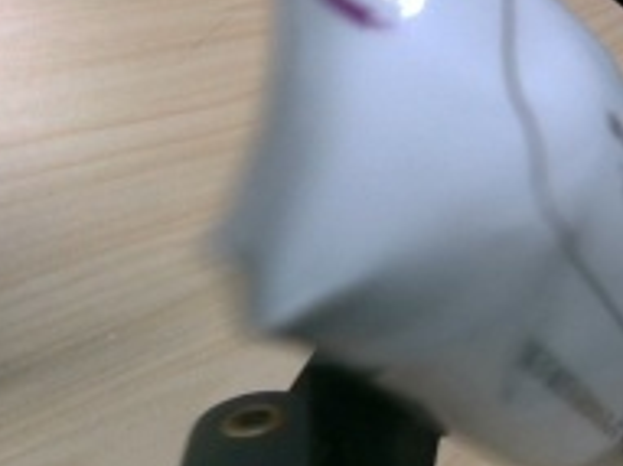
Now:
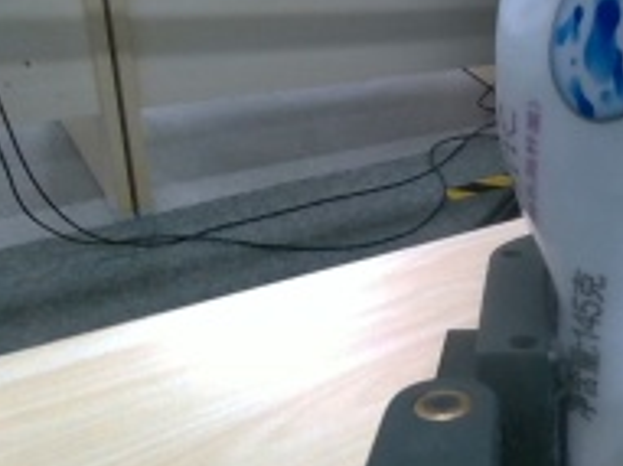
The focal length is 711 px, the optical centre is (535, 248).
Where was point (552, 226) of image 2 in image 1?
moved
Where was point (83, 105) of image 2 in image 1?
out of view
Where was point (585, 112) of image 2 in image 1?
moved
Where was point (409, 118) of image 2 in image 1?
out of view
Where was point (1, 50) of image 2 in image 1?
out of view
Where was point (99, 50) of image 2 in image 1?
out of view
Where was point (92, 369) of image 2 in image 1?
out of view
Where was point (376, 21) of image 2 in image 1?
out of view
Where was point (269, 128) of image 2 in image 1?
out of view
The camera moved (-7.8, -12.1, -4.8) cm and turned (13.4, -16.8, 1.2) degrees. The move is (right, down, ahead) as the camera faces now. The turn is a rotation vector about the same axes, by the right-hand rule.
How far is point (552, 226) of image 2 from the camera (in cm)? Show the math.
In image 1: it moved, so can't triangulate
Depth: about 7.8 cm
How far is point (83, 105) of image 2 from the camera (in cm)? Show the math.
In image 1: out of view, so can't triangulate
Depth: about 128.7 cm
